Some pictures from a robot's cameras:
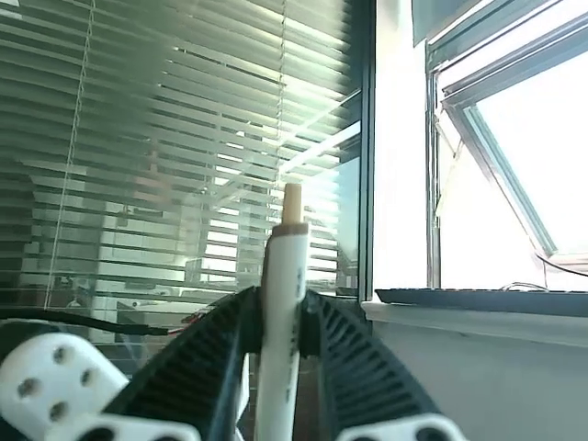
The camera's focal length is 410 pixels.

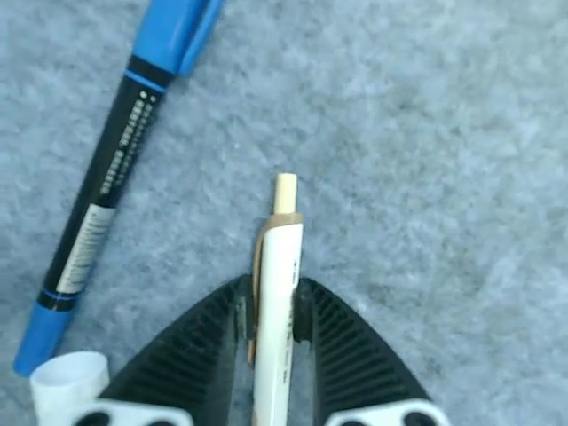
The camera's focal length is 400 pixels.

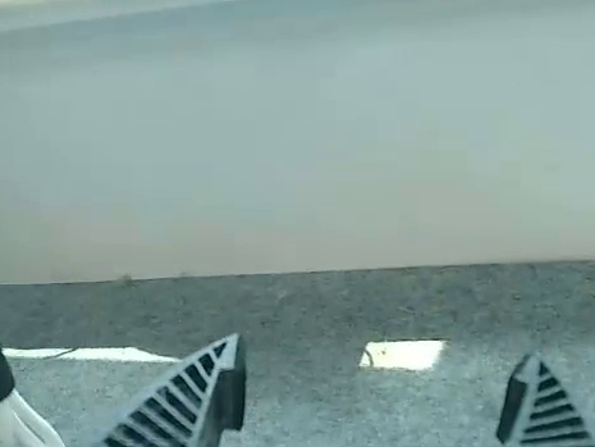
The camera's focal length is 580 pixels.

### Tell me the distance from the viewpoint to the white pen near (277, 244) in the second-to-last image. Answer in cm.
11.3 centimetres

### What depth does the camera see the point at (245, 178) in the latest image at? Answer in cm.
49.0 centimetres

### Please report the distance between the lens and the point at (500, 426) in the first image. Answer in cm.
50.3 centimetres

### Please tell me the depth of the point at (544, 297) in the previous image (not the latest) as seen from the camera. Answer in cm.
11.9 centimetres

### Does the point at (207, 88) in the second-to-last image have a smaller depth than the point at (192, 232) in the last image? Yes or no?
Yes

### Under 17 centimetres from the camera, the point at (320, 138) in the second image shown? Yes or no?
Yes

